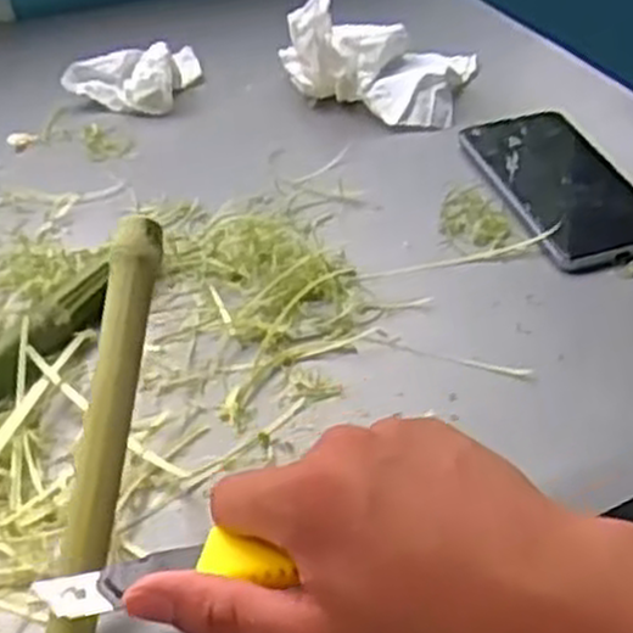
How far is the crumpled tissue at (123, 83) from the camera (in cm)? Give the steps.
Edge pixels: (62, 87), (197, 58)
Actual size ≈ 9.9 cm
Apparent size = √((197 − 62)² + (87 − 58)²) = 138 px
Focal length ≈ 970 px
Distance = focal length × actual size ÷ apparent size = 970 × 9.9 ÷ 138 = 69.6 cm
